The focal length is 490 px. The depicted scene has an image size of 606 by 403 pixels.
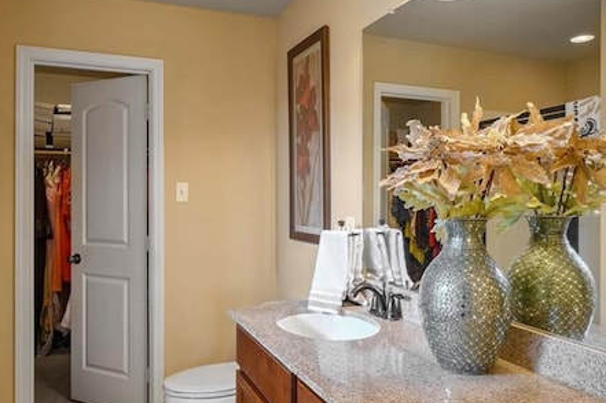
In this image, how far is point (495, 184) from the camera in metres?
1.19

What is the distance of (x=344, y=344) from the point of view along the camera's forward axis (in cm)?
149

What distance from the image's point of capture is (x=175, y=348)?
283 centimetres

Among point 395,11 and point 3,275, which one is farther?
point 3,275

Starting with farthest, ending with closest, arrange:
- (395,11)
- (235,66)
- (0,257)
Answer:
(235,66), (0,257), (395,11)

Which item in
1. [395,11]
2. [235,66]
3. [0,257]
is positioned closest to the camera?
[395,11]

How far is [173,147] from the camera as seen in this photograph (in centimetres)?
281

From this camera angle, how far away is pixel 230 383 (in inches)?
91.5

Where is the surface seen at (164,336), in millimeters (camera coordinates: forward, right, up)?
(2804, -795, -769)

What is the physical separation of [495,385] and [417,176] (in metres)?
0.52

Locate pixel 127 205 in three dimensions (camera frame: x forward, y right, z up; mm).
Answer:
(2847, -1033, -23)

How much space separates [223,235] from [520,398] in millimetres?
2105

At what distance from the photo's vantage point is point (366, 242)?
1965mm

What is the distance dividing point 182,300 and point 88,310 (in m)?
0.63

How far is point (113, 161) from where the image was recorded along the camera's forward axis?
9.41 ft

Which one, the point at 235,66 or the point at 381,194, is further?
the point at 235,66

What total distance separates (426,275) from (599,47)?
696 mm

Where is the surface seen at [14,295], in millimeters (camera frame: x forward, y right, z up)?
(2500, -1482, -478)

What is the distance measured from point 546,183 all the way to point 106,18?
2.47m

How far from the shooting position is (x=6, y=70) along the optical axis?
8.10ft

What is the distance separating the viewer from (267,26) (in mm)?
3004

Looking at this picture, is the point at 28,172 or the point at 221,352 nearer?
the point at 28,172

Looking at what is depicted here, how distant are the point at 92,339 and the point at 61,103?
2124mm
